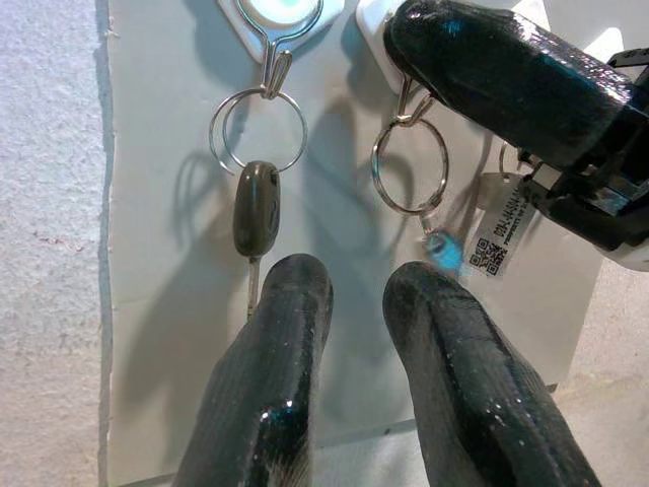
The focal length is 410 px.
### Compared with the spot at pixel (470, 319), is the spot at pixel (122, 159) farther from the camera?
yes

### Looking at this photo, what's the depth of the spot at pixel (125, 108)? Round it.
approximately 0.13 metres

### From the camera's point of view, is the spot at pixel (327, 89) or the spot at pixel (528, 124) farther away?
the spot at pixel (327, 89)

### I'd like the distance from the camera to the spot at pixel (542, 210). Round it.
approximately 0.15 metres

